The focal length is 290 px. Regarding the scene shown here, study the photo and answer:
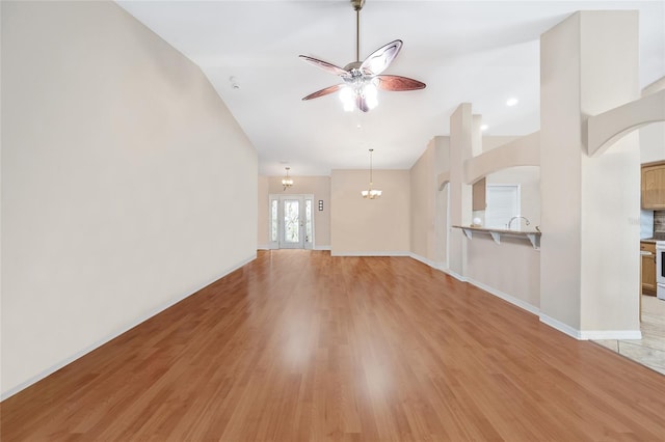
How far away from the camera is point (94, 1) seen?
2.58m

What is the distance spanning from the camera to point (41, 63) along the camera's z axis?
7.03ft

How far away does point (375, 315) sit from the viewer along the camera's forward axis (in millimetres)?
3508

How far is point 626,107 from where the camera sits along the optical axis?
2469 millimetres

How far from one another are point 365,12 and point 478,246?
397 cm

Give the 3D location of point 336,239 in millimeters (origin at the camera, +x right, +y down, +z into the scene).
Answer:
(122, 609, 9594)

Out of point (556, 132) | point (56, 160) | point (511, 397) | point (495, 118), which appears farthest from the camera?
point (495, 118)

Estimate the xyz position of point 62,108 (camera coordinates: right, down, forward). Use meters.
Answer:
(-2.17, -0.91, 2.31)

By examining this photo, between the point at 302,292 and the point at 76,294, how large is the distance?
114 inches

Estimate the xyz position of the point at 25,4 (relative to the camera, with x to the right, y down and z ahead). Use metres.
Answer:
(-2.18, -1.54, 2.03)

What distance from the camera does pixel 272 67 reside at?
443cm

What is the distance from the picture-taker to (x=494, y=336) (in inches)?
113

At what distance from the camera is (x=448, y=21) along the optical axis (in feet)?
10.9

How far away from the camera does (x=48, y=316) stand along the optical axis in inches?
85.9

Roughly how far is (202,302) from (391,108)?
16.0 feet

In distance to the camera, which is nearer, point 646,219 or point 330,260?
point 646,219

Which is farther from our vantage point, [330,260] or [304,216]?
[304,216]

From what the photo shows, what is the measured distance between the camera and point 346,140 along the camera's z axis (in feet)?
24.2

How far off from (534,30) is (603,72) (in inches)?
38.2

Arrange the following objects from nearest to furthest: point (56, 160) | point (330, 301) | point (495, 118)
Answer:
point (56, 160)
point (330, 301)
point (495, 118)

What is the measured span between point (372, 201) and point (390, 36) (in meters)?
6.25

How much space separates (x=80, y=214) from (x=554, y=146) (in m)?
4.75

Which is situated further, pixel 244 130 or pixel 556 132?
pixel 244 130
